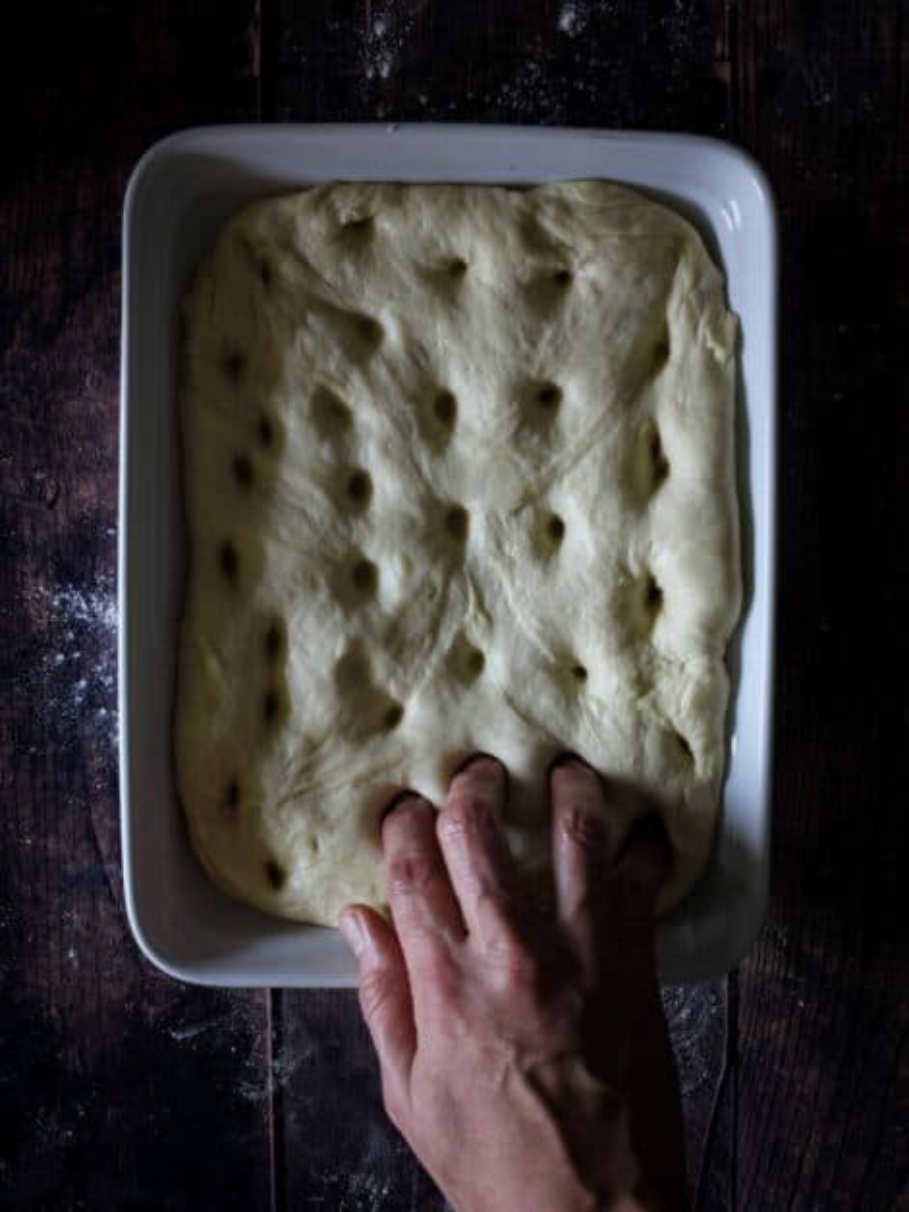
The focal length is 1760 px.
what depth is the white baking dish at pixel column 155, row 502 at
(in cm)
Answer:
roughly 64.7 cm
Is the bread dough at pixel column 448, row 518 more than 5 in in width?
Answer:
yes
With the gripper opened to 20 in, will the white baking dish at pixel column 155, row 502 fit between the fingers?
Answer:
yes
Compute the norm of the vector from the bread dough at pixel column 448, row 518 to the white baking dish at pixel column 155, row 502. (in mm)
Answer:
roughly 109 mm
